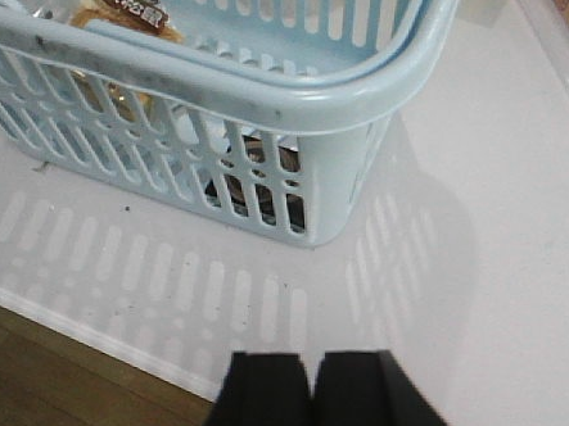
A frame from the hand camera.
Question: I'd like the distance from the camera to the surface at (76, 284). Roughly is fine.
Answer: roughly 42 cm

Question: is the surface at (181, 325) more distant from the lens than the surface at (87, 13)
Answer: no

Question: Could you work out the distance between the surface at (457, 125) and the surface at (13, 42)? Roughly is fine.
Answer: roughly 31 cm

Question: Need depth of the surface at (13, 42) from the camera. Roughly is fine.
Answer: roughly 29 cm

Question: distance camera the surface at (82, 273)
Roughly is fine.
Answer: roughly 42 cm

